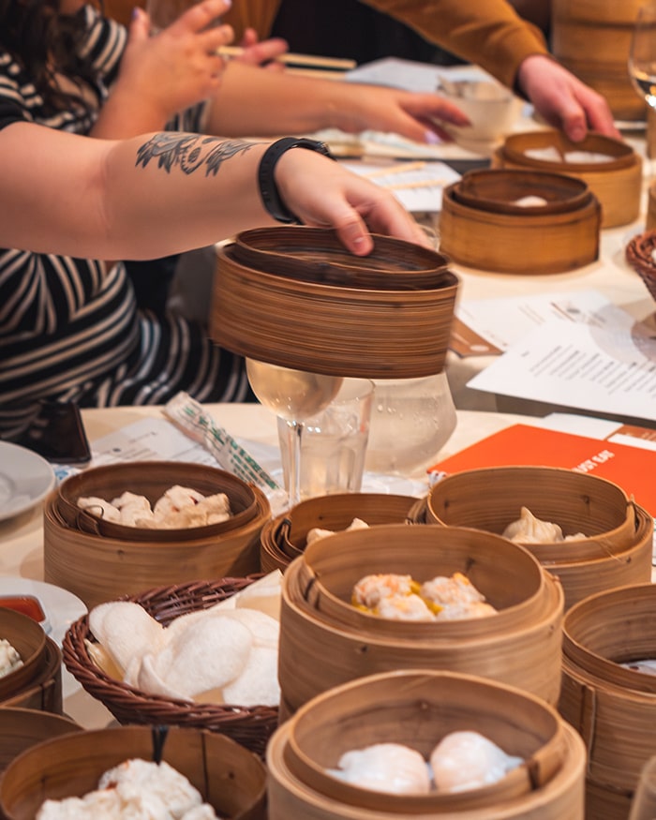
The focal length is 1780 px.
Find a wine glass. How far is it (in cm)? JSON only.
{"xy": [291, 404], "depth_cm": 135.4}
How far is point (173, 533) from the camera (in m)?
1.33
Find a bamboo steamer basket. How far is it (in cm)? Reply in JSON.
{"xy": [413, 645], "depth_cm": 100.2}
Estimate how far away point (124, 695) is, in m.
1.13
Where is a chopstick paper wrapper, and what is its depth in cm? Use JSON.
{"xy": [218, 443], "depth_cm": 158.7}
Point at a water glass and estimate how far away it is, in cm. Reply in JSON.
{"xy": [332, 442], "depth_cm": 148.1}
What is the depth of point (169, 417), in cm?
168.9
